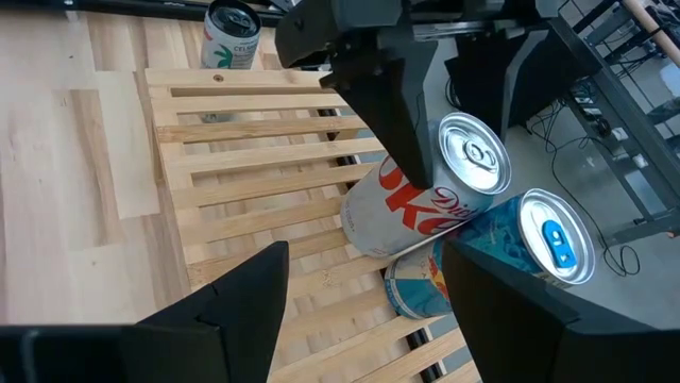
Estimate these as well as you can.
(1) If someone pokes the left side of the blue-topped can at (529, 232) from the camera's perspective, does it slide farther or closer with respect to the silver-and-red can at (393, 213)?
Solution: farther
(2) If I want to set a napkin beside the silver-and-red can at (393, 213) on the side away from the blue-topped can at (529, 232), which side of the silver-and-red can at (393, 213) is that in the image, left or right?
Solution: left
